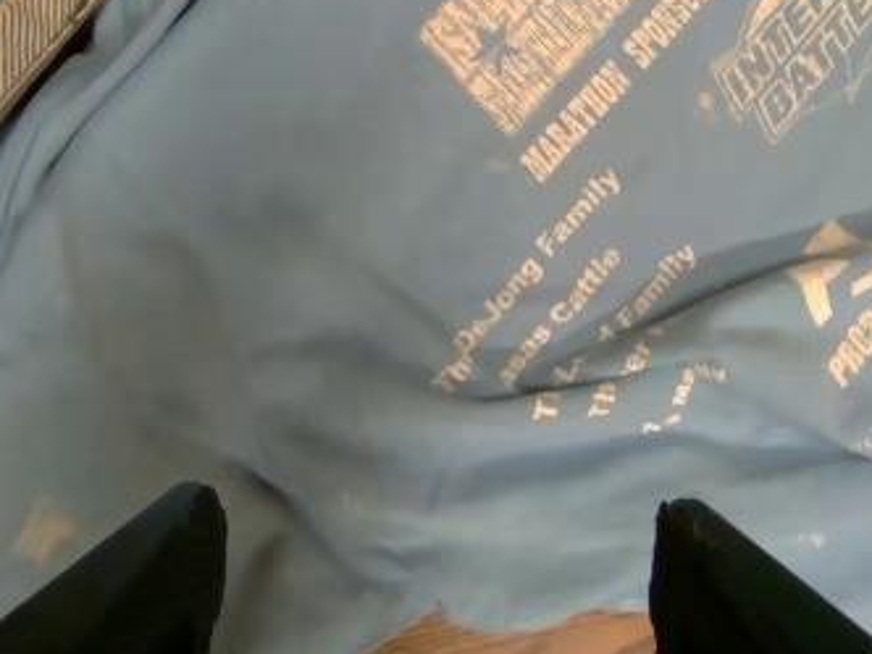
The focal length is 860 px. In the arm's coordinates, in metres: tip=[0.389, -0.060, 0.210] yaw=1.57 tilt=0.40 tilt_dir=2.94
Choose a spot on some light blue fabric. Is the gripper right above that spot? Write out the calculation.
Light blue fabric: at (416, 263)
Going straight down, the gripper lands at: (391, 280)
Gap right in the picture ≈ 0.009 m
Gap up in the picture ≈ 0.006 m
Picture right, in the arm's axes = (cos(yaw), sin(yaw)) = (cos(1.57), sin(1.57)) = (0.001, 1.000)
Picture up, in the arm's axes = (-sin(yaw), cos(yaw)) = (-1.000, 0.001)
Move = gap right × picture right + gap up × picture up = 0.009 × (0.001, 1.000) + 0.006 × (-1.000, 0.001) = (-0.006, 0.009) m
New position = tip + move = (0.389, -0.060) + (-0.006, 0.009) = (0.383, -0.051) m
Length of the move = √((-0.006)² + 0.009²) = 0.011 m
Lined up (within 0.02 m)? 0.011 < 0.02, so yes
